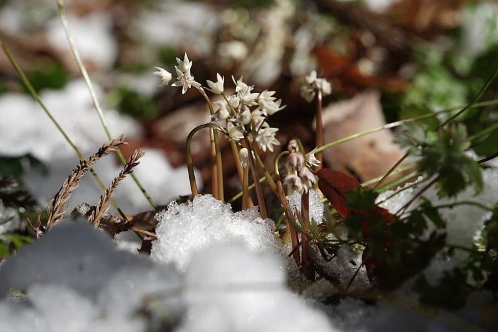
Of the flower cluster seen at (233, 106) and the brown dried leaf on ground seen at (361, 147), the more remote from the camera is the brown dried leaf on ground.
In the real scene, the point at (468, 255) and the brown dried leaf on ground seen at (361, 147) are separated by 15.0 centimeters, point to point.
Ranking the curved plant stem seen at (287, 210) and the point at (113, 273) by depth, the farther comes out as the curved plant stem seen at (287, 210).
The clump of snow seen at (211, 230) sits 24.6 centimeters from the camera.
